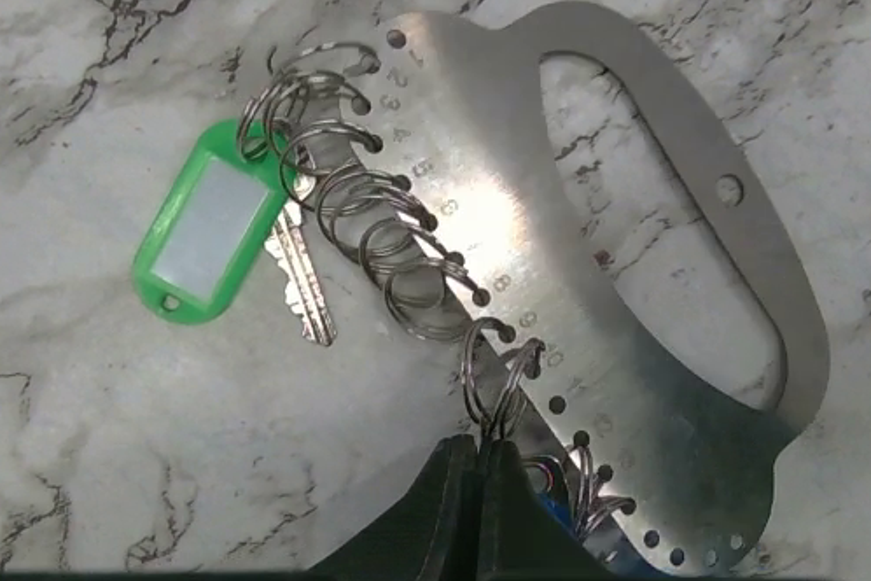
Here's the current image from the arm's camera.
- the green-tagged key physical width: 0.9 inches
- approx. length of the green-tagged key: 1.6 inches
